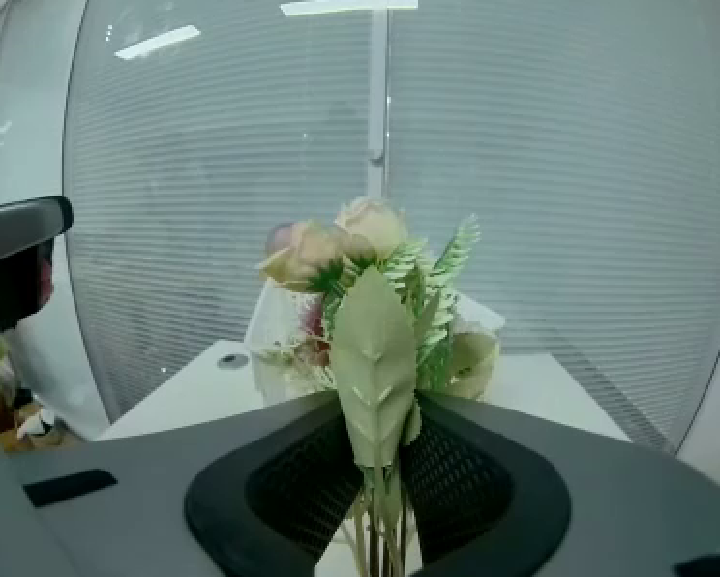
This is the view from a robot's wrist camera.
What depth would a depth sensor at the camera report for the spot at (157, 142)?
24.3 inches.

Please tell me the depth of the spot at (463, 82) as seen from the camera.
18.7 inches.

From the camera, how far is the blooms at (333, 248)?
4.6 inches.

